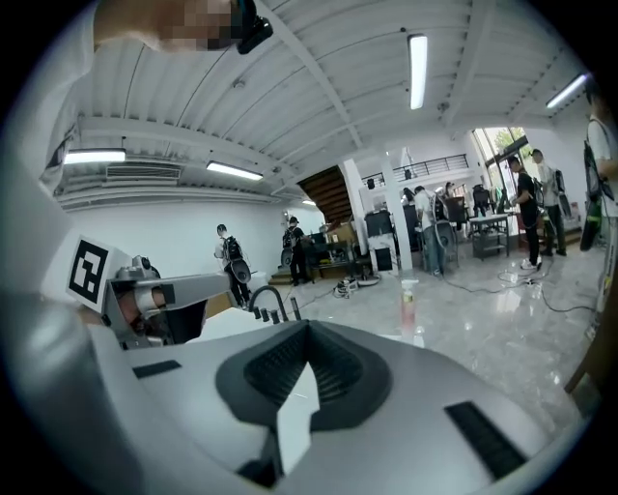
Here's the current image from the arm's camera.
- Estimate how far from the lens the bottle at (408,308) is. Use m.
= 0.42
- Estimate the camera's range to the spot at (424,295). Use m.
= 1.62
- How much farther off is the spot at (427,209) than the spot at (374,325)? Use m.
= 0.56
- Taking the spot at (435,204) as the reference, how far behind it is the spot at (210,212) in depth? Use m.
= 1.09
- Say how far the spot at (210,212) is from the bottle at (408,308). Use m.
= 3.92
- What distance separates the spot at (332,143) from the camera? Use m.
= 2.64
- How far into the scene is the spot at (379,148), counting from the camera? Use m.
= 2.47
